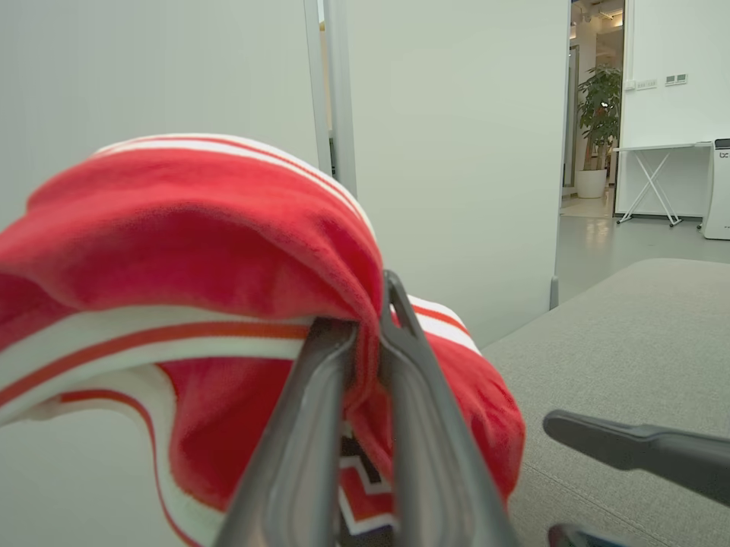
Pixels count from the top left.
pixel (608, 96) depth from viewpoint: 4291 mm.
depth to pixel (258, 67): 559 mm.
measured distance pixel (608, 96) to pixel (258, 67): 5114 mm.
depth of pixel (481, 296): 1093 mm.
